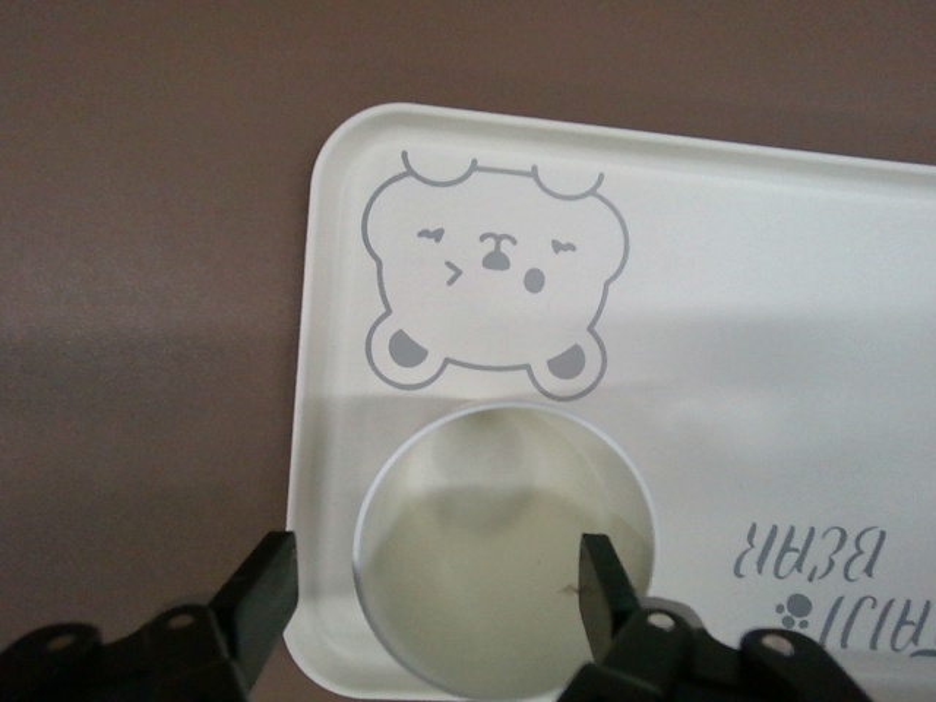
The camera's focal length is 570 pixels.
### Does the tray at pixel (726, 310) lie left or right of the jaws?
Right

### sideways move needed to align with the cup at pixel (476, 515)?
1.2 cm right

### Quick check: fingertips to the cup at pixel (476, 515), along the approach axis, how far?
5.8 cm

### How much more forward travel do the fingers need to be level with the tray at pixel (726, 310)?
7.2 cm

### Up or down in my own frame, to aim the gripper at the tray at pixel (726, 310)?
Up

